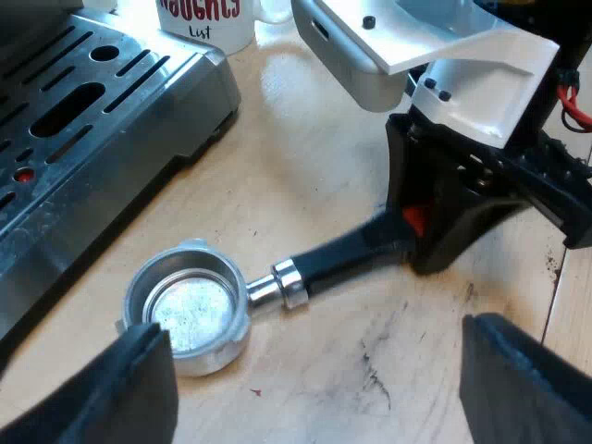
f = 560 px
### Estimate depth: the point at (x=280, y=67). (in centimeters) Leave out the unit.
46.7

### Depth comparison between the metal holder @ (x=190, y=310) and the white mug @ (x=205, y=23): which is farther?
white mug

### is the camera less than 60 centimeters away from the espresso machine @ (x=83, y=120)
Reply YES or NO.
YES.

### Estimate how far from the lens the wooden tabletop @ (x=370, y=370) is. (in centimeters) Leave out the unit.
29.3

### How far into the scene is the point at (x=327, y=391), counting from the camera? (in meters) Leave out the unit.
0.285

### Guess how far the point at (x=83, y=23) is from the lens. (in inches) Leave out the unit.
15.6

